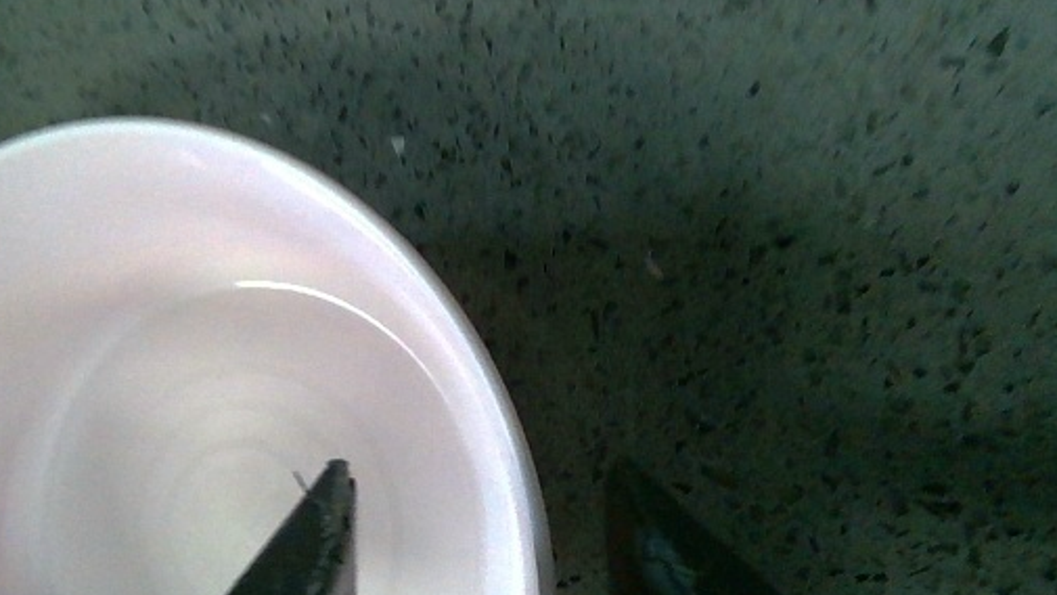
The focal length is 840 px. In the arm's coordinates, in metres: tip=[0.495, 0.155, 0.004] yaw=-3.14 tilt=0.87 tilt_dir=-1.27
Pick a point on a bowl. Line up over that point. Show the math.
Bowl: pixel (61, 394)
Where the gripper would land: (519, 496)
Gap right in the picture ≈ -0.078 m
Gap up in the picture ≈ 0.017 m
Picture right, in the arm's axes = (cos(yaw), sin(yaw)) = (cos(-3.14), sin(-3.14)) = (-1.000, -0.002)
Picture up, in the arm's axes = (-sin(yaw), cos(yaw)) = (0.002, -1.000)
Move = gap right × picture right + gap up × picture up = -0.078 × (-1.000, -0.002) + 0.017 × (0.002, -1.000) = (0.078, -0.017) m
Target = tip + move = (0.495, 0.155) + (0.078, -0.017) = (0.573, 0.138) m
Length of the move = √(0.078² + (-0.017)²) = 0.080 m
Lined up before the move (within 0.02 m)? 0.080 ≥ 0.02, so no
